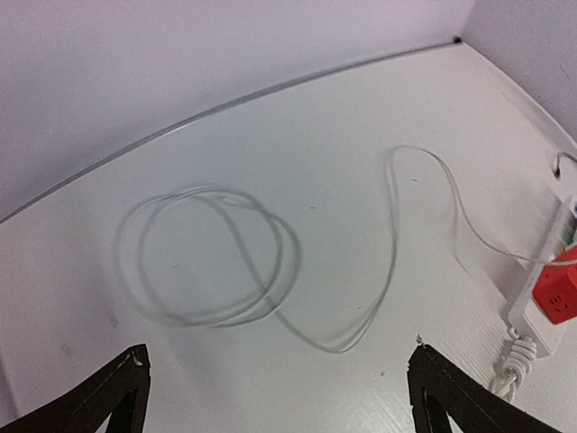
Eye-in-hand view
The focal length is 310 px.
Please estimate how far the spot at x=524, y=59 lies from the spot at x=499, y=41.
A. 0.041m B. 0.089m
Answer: B
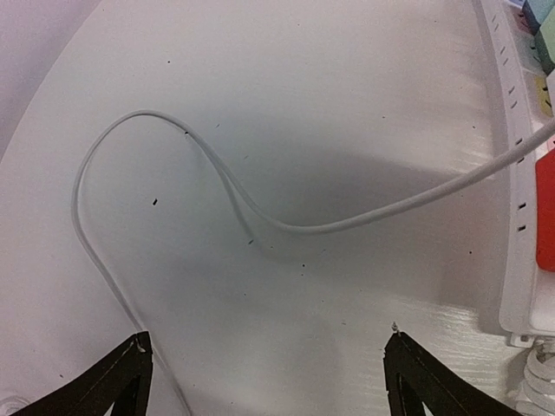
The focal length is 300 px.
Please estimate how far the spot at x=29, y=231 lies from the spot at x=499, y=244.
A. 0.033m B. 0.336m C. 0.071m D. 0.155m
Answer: B
